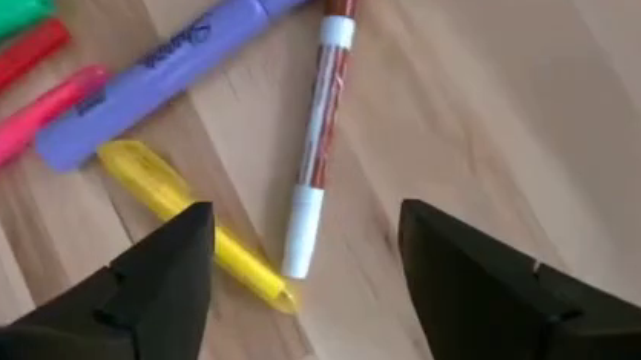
**Question:** If the gripper pushed the yellow marker at pixel (x=152, y=180) sideways away from itself, which way would the yellow marker at pixel (x=152, y=180) slide, right or left, from the camera's view?
[a] right
[b] left
**Answer:** [b] left

**Question:** Suppose two grippers wait at opposite side edges of the image. Which one, right or left, has the shorter reach to the purple marker at pixel (x=187, y=52)?
[a] right
[b] left
**Answer:** [b] left

